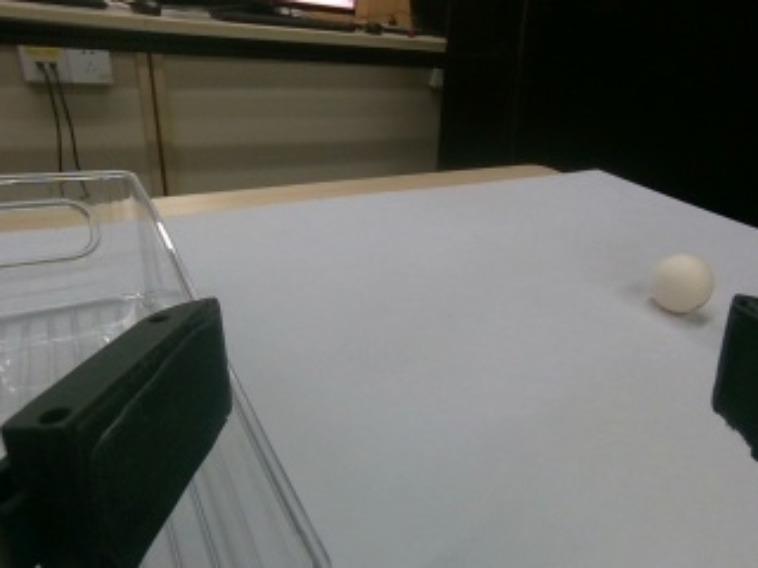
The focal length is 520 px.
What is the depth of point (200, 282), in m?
0.319
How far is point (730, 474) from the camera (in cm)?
22.9
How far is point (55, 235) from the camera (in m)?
0.351
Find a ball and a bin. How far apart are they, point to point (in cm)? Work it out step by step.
Ball: pixel (681, 282), depth ≈ 33.5 cm
Bin: pixel (34, 308), depth ≈ 27.6 cm
Difference in the image plane ≈ 38.0 cm
Depth difference = 33.5 - 27.6 = 5.9 cm
Total distance = sqrt(difference in the image plane^2 + depth difference^2) = sqrt(38.0^2 + 5.9^2) = 38.5 cm
